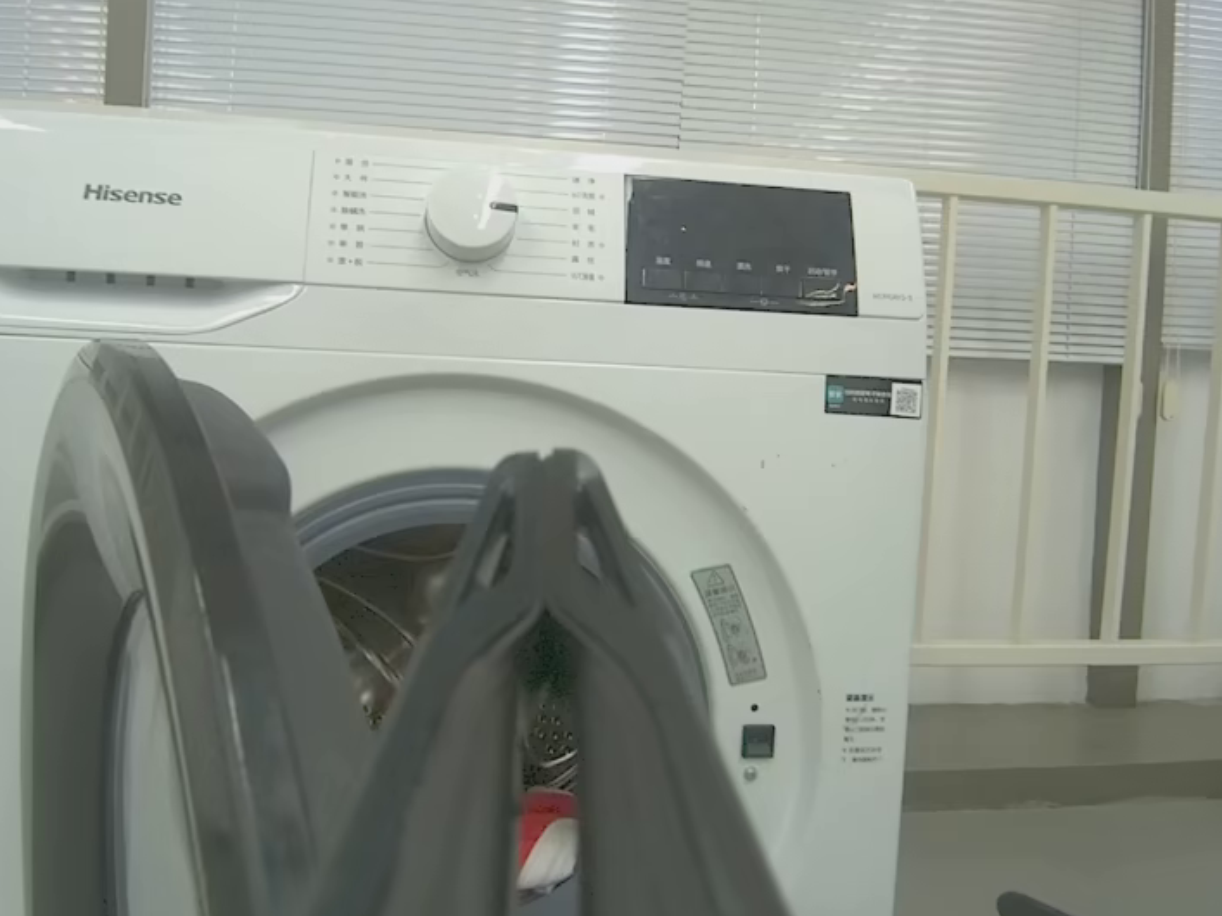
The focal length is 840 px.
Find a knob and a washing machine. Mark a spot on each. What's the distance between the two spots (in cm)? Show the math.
Knob: at (469, 199), depth ~ 48.1 cm
Washing machine: at (286, 317), depth ~ 47.4 cm
Difference across the image ~ 12.4 cm
Depth difference = 48.1 - 47.4 = 0.7 cm
Total distance = sqrt(difference across the image**2 + depth difference**2) = sqrt(12.4**2 + 0.7**2) = 12.4 cm
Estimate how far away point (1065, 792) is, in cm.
135.5
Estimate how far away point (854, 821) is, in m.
0.516
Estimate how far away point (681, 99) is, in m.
1.303
